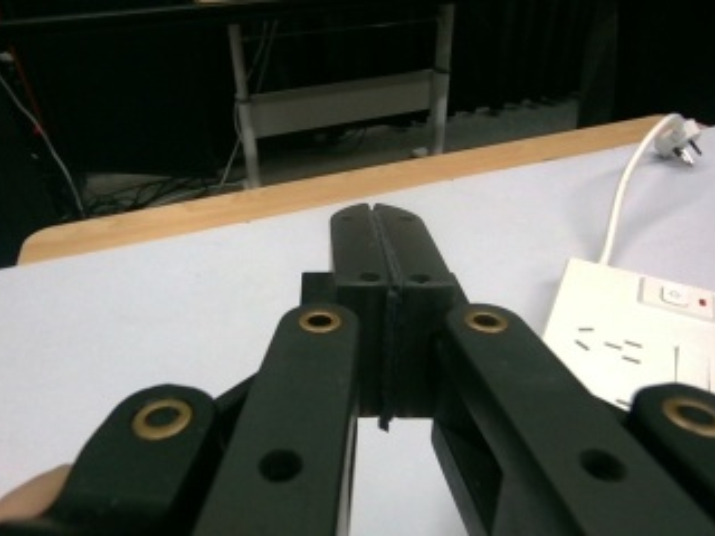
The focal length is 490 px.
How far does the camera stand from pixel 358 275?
8.8 centimetres

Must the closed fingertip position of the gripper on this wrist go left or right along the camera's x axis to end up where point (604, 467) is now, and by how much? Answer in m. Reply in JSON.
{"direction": "right", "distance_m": 0.022}

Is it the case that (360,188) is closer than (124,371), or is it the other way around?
(124,371)

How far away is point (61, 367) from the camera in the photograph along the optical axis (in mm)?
286

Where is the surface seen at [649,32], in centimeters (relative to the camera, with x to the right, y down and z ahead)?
(72.5, -58.7, 123.0)

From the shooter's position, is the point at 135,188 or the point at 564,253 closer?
the point at 564,253

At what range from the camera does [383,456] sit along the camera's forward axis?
236mm

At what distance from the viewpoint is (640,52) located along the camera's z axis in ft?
4.14

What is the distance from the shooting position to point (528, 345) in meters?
0.07

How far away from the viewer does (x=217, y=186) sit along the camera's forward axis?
79.01 inches

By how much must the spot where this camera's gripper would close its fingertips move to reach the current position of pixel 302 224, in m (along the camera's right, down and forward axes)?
(-0.053, -0.040, 0.312)

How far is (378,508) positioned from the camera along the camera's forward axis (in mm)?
215

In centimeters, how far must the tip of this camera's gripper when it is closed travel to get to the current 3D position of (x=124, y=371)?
23.2

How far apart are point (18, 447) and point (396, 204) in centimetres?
33.4

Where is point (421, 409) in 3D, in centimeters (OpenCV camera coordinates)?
(1.2, 2.6, 9.0)

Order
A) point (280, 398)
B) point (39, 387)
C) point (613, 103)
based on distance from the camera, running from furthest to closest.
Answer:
1. point (613, 103)
2. point (39, 387)
3. point (280, 398)

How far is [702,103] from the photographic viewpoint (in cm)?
114.4

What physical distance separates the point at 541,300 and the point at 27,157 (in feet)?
4.83

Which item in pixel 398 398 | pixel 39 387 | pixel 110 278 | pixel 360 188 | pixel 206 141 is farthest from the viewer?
pixel 206 141

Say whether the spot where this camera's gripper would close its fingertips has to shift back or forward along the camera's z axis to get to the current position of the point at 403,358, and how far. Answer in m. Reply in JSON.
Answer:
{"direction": "back", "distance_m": 0.025}

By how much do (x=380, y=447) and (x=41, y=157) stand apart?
1.92 m

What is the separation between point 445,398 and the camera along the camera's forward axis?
84mm

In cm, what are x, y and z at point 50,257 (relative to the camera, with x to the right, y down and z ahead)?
(-27.4, -0.9, 41.9)

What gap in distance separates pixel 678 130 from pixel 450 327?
514mm

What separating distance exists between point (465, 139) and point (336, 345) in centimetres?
226.9

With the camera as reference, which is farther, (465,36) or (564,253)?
(465,36)

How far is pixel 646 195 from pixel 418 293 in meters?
0.46
